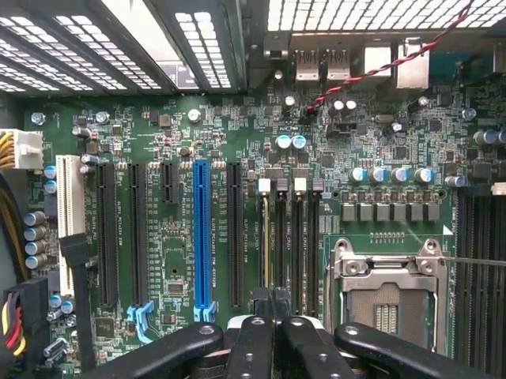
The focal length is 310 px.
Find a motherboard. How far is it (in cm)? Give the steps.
Pixel: (206, 200)
Edge pixels: (25, 236), (459, 212)
Apparent span = sqrt((459 - 25)**2 + (236 - 212)**2) = 435 px
Physical span ~ 27.3 cm
Distance from the camera = focal length * physical span / apparent span = 310 * 27.3 / 435 = 19.5 cm
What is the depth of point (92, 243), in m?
0.201
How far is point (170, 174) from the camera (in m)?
0.188
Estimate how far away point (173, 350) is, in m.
0.088
